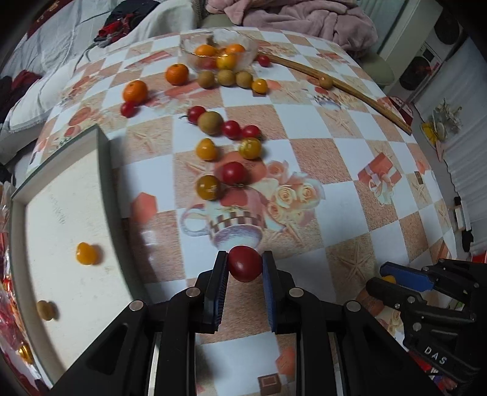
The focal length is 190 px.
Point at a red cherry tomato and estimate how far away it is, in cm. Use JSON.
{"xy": [244, 260], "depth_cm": 11.0}
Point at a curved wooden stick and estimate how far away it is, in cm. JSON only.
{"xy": [308, 70], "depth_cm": 26.0}
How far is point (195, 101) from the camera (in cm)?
21.4
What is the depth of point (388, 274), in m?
0.130
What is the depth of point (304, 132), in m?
0.213
